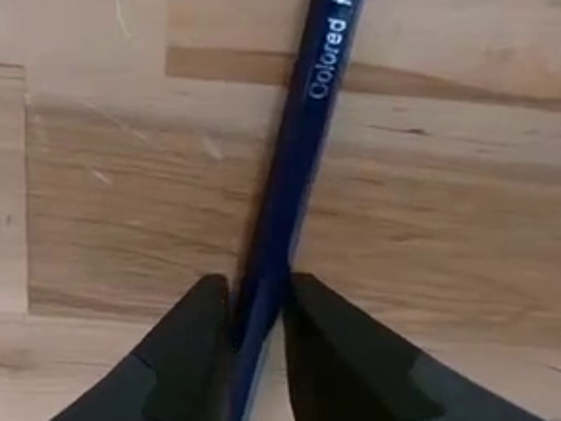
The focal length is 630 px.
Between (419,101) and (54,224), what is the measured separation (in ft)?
0.21

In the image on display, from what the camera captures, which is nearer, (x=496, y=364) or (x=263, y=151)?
(x=263, y=151)

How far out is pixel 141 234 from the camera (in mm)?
107

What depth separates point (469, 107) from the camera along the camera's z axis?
104 mm

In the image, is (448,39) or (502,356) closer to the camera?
(448,39)

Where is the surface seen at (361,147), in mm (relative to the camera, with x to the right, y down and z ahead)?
(13, -10, 105)

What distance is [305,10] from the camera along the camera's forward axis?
0.314 ft

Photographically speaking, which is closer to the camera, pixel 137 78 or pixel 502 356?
pixel 137 78

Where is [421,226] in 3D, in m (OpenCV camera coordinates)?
(0.024, 0.003, 0.111)

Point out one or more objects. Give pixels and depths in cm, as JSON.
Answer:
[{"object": "dark blue pencil", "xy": [320, 84], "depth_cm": 9.6}]

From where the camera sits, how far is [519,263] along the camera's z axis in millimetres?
116

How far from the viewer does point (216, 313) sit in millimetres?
87

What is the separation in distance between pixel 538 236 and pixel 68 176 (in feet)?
0.27

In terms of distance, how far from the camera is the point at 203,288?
3.80 inches

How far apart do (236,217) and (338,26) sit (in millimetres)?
35

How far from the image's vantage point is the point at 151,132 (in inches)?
3.95

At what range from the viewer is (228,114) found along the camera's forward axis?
0.10 metres
